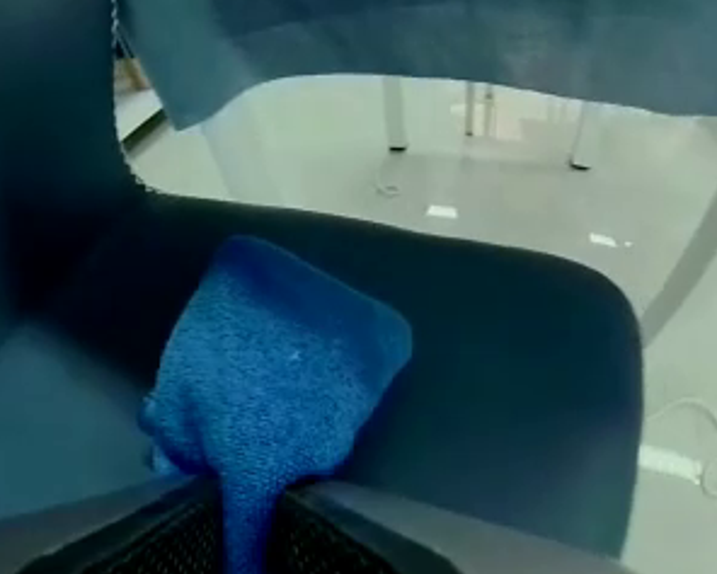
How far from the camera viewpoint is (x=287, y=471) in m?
0.094

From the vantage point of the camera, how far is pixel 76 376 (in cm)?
17.6

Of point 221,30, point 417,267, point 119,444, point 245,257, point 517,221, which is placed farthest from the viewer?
point 517,221

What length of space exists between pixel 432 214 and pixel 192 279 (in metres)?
0.759

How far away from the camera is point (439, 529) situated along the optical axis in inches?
2.98

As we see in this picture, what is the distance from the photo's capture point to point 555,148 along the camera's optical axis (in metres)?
1.035

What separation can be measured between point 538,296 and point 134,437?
22.1cm

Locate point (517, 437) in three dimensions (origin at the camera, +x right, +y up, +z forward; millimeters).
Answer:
(68, -61, 149)

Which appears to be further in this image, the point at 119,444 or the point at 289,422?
the point at 119,444

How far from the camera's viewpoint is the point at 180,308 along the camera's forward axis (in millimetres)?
207

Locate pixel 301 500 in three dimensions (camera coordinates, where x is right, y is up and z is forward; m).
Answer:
(-0.012, -0.056, 0.087)

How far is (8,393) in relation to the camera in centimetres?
16.6

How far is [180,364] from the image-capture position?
10.7cm

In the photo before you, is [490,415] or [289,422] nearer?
[289,422]

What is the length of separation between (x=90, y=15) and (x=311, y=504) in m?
0.330

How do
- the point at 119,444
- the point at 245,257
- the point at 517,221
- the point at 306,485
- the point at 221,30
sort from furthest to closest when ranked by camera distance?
the point at 517,221, the point at 221,30, the point at 119,444, the point at 245,257, the point at 306,485

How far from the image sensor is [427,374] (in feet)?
0.560

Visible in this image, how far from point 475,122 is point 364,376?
122.5cm

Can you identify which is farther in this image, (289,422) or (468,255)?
(468,255)

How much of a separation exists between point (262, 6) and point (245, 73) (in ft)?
0.245

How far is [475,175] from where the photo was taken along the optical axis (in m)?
0.989

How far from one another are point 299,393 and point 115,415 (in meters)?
0.129

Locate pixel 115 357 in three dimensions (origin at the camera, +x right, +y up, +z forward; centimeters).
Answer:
(-14.5, -4.4, 18.5)
